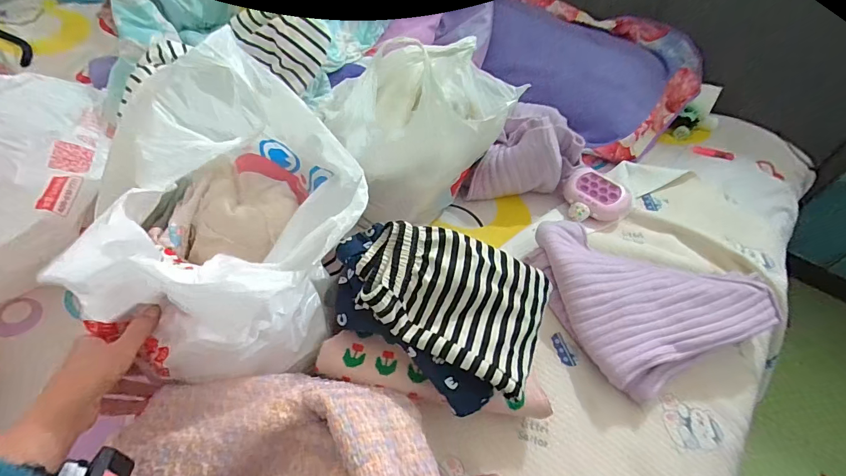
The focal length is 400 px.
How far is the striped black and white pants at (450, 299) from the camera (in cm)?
49.4
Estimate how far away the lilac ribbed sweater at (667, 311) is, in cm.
64.9
